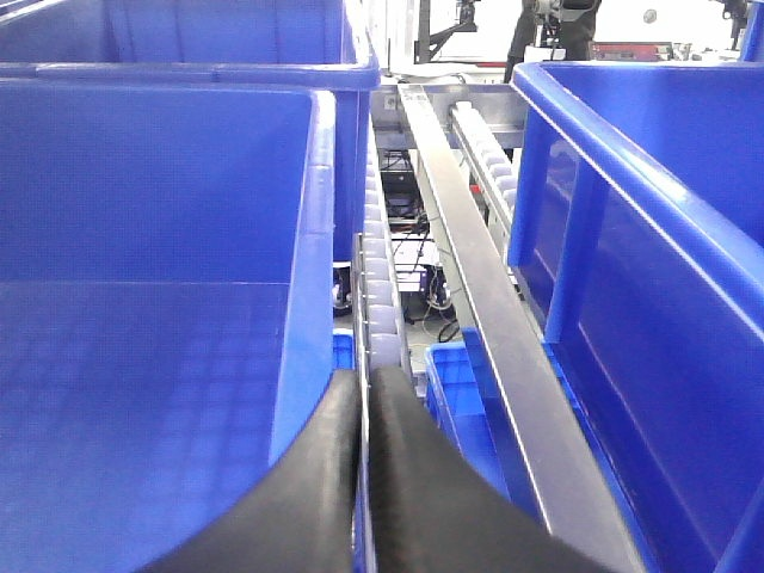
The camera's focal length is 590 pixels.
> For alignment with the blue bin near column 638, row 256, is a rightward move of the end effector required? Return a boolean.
True
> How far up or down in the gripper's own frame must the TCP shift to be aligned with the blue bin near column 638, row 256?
Down 0.037 metres
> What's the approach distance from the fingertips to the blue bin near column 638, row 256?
0.179 metres
